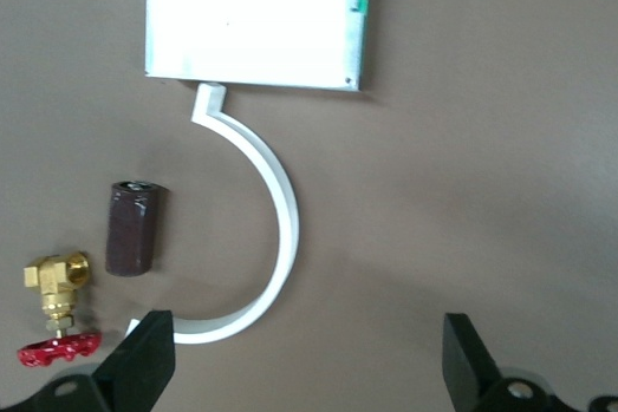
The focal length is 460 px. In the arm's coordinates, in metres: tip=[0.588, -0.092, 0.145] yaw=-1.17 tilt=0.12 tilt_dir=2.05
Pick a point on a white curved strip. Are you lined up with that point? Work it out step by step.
White curved strip: at (288, 220)
Spot straight below the gripper: (347, 233)
Offset right in the picture ≈ -0.035 m
Offset up in the picture ≈ 0.014 m
Picture right, in the arm's axes = (cos(yaw), sin(yaw)) = (cos(-1.17), sin(-1.17)) = (0.390, -0.921)
Picture up, in the arm's axes = (-sin(yaw), cos(yaw)) = (0.921, 0.390)
Move = offset right · picture right + offset up · picture up = -0.035 · (0.390, -0.921) + 0.014 · (0.921, 0.390) = (-0.001, 0.038) m
New position = tip + move = (0.588, -0.092) + (-0.001, 0.038) = (0.587, -0.054) m
Length of the move = √((-0.001)² + 0.038²) = 0.038 m
Lined up (within 0.02 m)? 0.038 ≥ 0.02, so no
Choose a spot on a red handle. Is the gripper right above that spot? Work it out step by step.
Red handle: at (59, 350)
Spot straight below the gripper: (347, 233)
Offset right in the picture ≈ -0.196 m
Offset up in the picture ≈ -0.075 m
Picture right, in the arm's axes = (cos(yaw), sin(yaw)) = (cos(-1.17), sin(-1.17)) = (0.390, -0.921)
Picture up, in the arm's axes = (-sin(yaw), cos(yaw)) = (0.921, 0.390)
Move = offset right · picture right + offset up · picture up = -0.196 · (0.390, -0.921) + (-0.075) · (0.921, 0.390) = (-0.146, 0.151) m
New position = tip + move = (0.588, -0.092) + (-0.146, 0.151) = (0.442, 0.059) m
Length of the move = √((-0.146)² + 0.151²) = 0.210 m
Lined up (within 0.02 m)? 0.210 ≥ 0.02, so no
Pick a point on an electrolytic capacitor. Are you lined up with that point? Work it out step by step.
Electrolytic capacitor: at (136, 228)
Spot straight below the gripper: (347, 233)
Offset right in the picture ≈ -0.142 m
Offset up in the picture ≈ 0.007 m
Picture right, in the arm's axes = (cos(yaw), sin(yaw)) = (cos(-1.17), sin(-1.17)) = (0.390, -0.921)
Picture up, in the arm's axes = (-sin(yaw), cos(yaw)) = (0.921, 0.390)
Move = offset right · picture right + offset up · picture up = -0.142 · (0.390, -0.921) + 0.007 · (0.921, 0.390) = (-0.049, 0.134) m
New position = tip + move = (0.588, -0.092) + (-0.049, 0.134) = (0.539, 0.042) m
Length of the move = √((-0.049)² + 0.134²) = 0.143 m
Lined up (within 0.02 m)? 0.143 ≥ 0.02, so no
